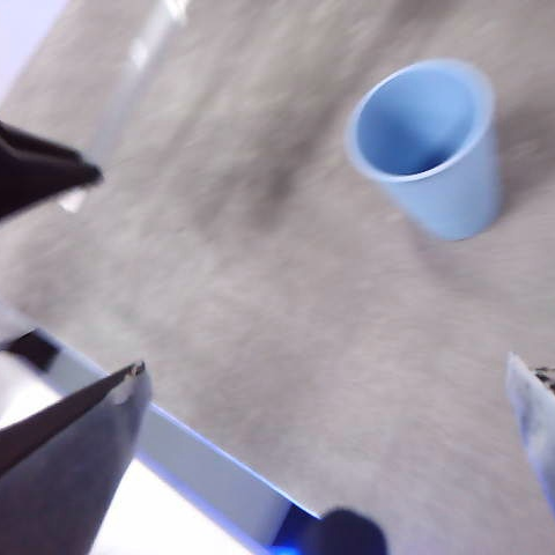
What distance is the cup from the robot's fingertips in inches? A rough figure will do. about 11 inches
